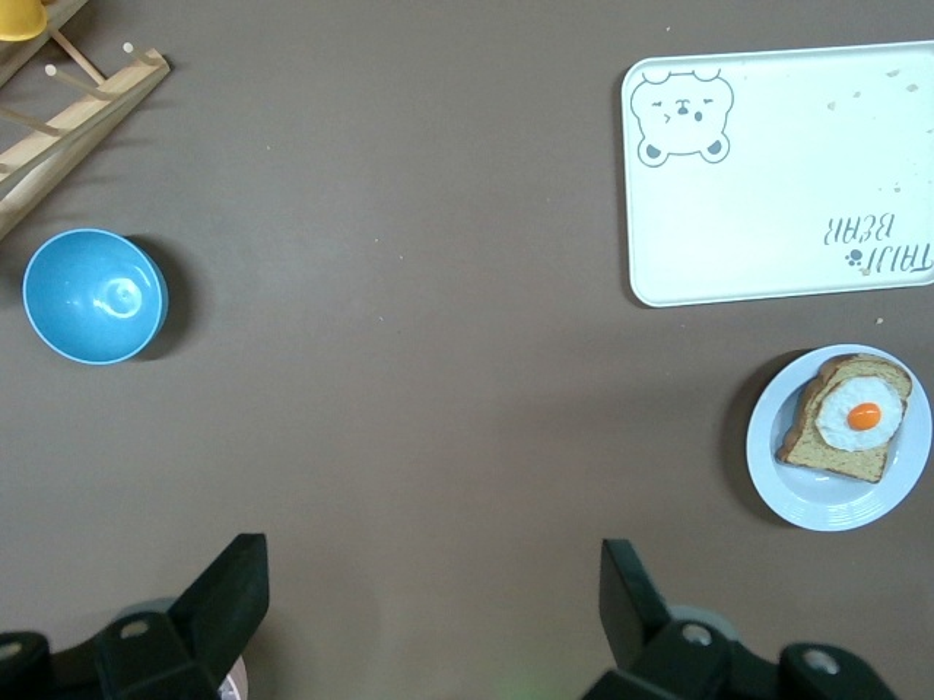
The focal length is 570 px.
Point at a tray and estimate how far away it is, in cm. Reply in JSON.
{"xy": [780, 166], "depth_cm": 63.1}
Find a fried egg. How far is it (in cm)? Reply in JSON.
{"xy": [861, 414], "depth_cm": 62.1}
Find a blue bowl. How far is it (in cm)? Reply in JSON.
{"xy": [95, 295], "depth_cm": 59.2}
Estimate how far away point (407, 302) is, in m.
0.628
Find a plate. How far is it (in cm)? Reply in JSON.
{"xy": [815, 499], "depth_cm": 65.9}
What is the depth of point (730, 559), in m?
0.688
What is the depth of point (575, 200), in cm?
62.5
